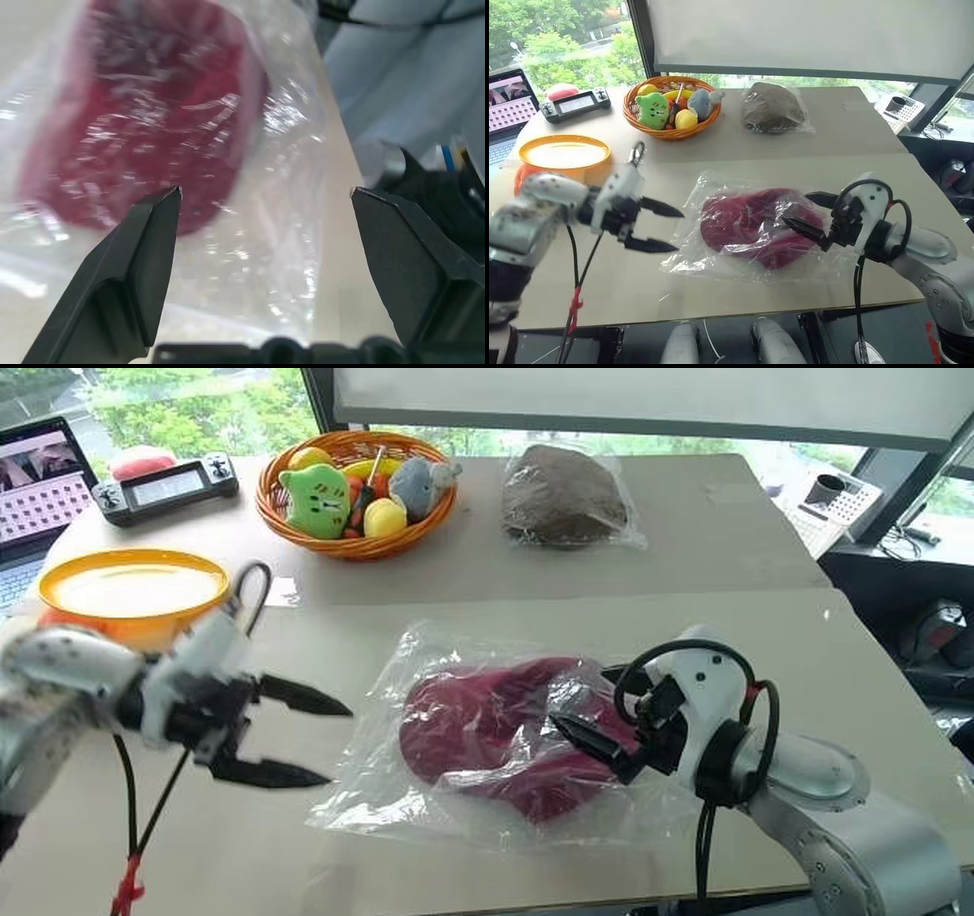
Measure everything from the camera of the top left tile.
1. Checking: how far is point x=340, y=349 from point x=122, y=289?
1) 0.443 metres
2) 0.207 metres
3) 0.045 metres
4) 0.096 metres
3
2. Depth reading at point x=340, y=144?
1) 0.119 metres
2) 0.083 metres
3) 0.171 metres
4) 0.244 metres
4
3. How far away does point x=6, y=303 sit from the point where this was shot?
1) 0.087 metres
2) 0.054 metres
3) 0.034 metres
4) 0.138 metres
4
4. Estimate the distance between the camera and point x=266, y=263.
1) 0.176 metres
2) 0.126 metres
1
5. Range to point x=274, y=326?
1) 0.078 metres
2) 0.039 metres
3) 0.158 metres
3
